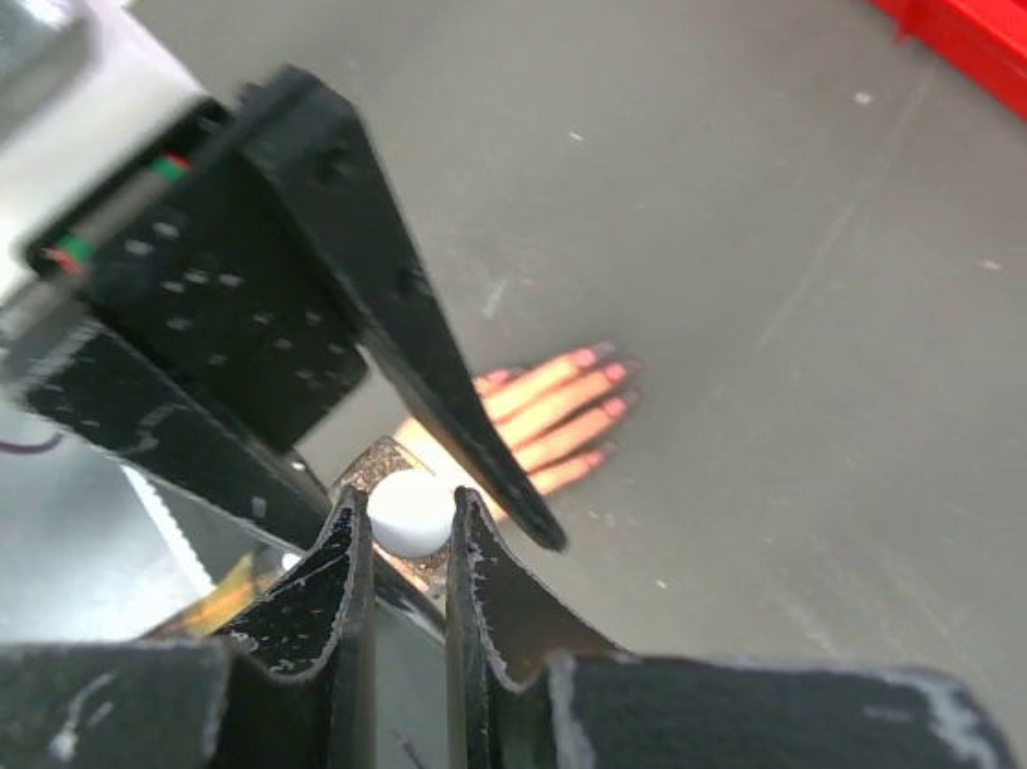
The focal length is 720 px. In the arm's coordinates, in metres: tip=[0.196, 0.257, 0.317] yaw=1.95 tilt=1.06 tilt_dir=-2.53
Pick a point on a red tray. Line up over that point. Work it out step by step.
Red tray: pixel (963, 4)
Going straight down, the gripper lands at: (619, 504)
Gap right in the picture ~ 0.169 m
Gap up in the picture ~ 0.219 m
Picture right, in the arm's axes = (cos(yaw), sin(yaw)) = (cos(1.95), sin(1.95)) = (-0.370, 0.929)
Picture up, in the arm's axes = (-sin(yaw), cos(yaw)) = (-0.929, -0.370)
Move = gap right * picture right + gap up * picture up = 0.169 * (-0.370, 0.929) + 0.219 * (-0.929, -0.370) = (-0.266, 0.076) m
Goal = tip + move = (0.196, 0.257) + (-0.266, 0.076) = (-0.070, 0.333) m
Length of the move = sqrt((-0.266)**2 + 0.076**2) = 0.277 m
Already lined up (within 0.02 m)? 0.277 >= 0.02, so no
